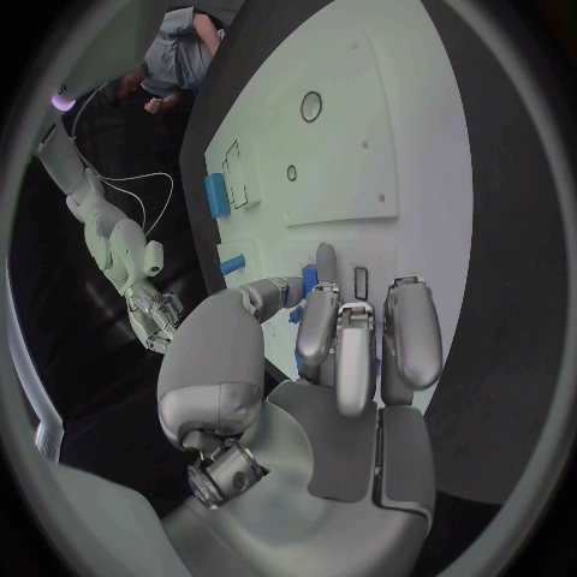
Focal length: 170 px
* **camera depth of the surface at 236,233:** 27 centimetres
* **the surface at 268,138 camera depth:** 15 centimetres
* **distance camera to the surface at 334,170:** 11 centimetres
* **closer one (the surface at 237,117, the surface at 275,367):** The surface at 237,117
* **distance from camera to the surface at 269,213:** 19 centimetres
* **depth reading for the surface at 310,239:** 16 centimetres
